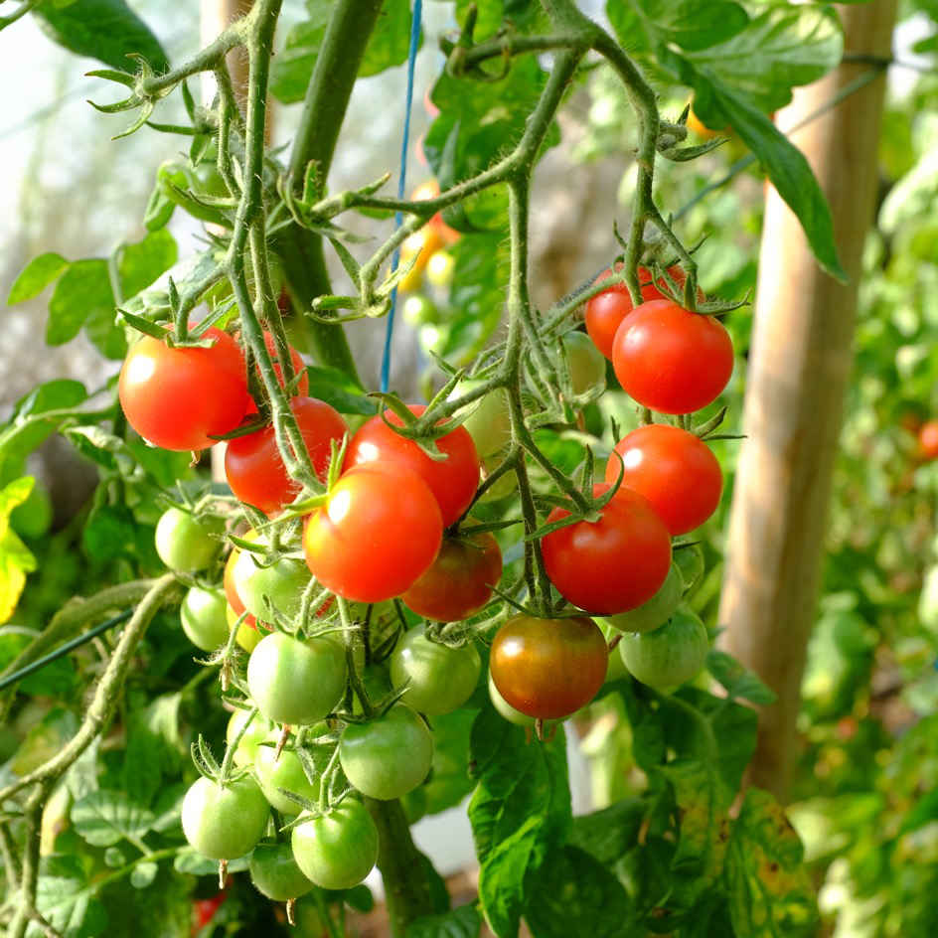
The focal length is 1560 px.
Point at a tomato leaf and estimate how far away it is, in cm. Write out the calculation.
Pixel: (110, 818)
Opposite edges: (72, 815), (153, 821)
Apparent span = √((153 − 72)² + (821 − 815)²) = 81 px
Actual span ≈ 2.9 cm
Distance from the camera = focal length × actual span / apparent span = 1560 × 2.9 / 81 = 55.9 cm
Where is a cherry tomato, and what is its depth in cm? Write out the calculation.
Pixel: (410, 456)
Opposite edges: (358, 431), (477, 486)
Apparent span = √((477 − 358)² + (486 − 431)²) = 131 px
Actual span ≈ 3.1 cm
Distance from the camera = focal length × actual span / apparent span = 1560 × 3.1 / 131 = 36.9 cm
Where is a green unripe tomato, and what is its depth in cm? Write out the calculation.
Pixel: (296, 678)
Opposite edges: (247, 679), (347, 676)
Apparent span = √((347 − 247)² + (679 − 676)²) = 100 px
Actual span ≈ 2.3 cm
Distance from the camera = focal length × actual span / apparent span = 1560 × 2.3 / 100 = 35.9 cm
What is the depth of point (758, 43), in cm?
54.0
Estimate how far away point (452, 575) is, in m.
0.38
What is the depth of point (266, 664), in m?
0.37
